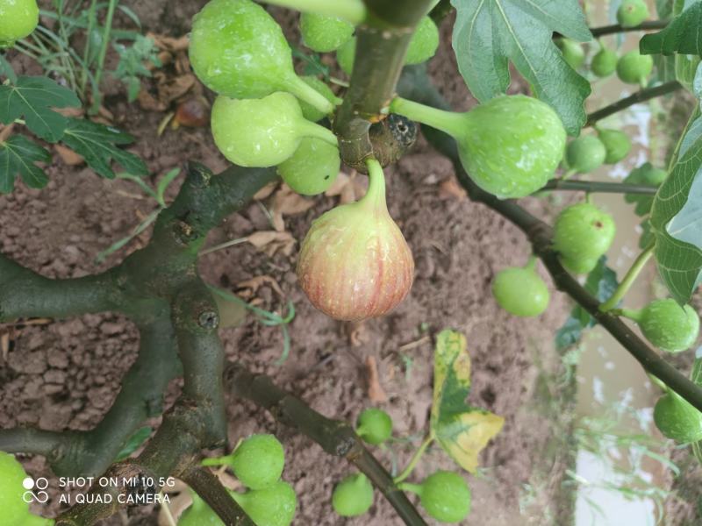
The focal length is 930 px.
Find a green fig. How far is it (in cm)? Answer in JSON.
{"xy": [499, 140], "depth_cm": 35.6}
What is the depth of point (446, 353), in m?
0.689
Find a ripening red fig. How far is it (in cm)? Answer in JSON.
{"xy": [357, 258], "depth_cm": 36.4}
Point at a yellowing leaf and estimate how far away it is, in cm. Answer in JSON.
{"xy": [454, 407], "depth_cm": 65.8}
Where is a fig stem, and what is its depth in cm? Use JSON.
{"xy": [431, 117], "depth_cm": 35.6}
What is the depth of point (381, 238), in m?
0.366
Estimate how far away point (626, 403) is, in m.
0.896
